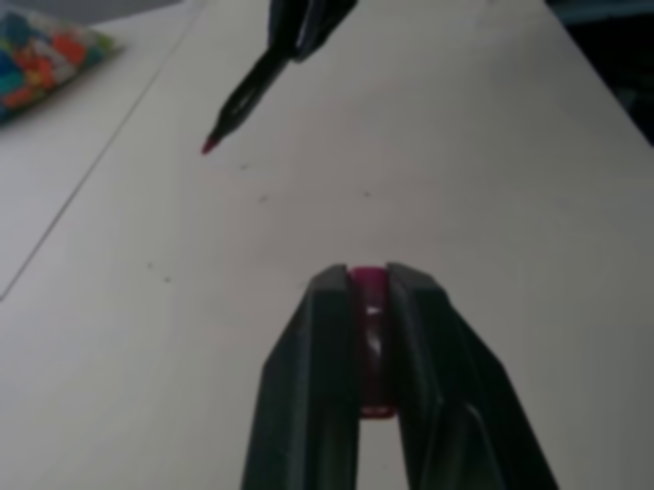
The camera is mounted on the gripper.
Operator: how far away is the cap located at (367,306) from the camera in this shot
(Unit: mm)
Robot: 86
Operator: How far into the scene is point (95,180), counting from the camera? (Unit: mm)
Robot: 308
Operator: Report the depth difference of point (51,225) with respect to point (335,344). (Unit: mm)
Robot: 219
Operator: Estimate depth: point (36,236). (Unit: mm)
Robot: 279
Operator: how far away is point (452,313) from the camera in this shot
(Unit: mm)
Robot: 72
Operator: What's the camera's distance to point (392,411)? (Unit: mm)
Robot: 80
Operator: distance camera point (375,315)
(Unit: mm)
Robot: 85
